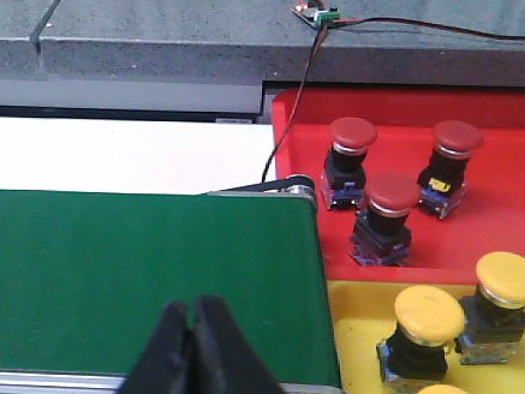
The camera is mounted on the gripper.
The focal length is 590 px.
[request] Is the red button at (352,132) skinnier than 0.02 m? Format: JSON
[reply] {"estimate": false}
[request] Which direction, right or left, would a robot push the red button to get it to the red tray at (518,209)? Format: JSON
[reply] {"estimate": "right"}
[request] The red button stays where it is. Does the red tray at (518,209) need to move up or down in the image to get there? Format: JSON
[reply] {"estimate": "up"}
